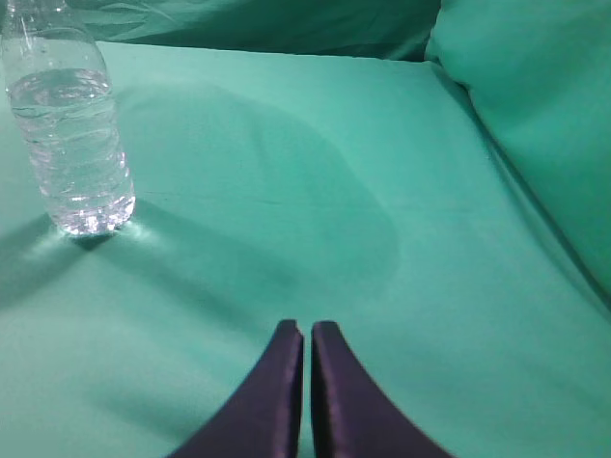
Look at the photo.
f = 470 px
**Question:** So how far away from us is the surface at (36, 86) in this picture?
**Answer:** I'd say 26.6 cm.

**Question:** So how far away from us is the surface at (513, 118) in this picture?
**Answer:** I'd say 42.6 cm.

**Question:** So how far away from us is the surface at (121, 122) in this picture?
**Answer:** I'd say 48.0 cm.

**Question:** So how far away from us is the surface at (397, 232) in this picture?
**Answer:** I'd say 35.9 cm.

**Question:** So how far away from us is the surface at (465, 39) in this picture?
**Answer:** I'd say 52.3 cm.

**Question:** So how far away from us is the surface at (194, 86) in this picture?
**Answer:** I'd say 55.6 cm.

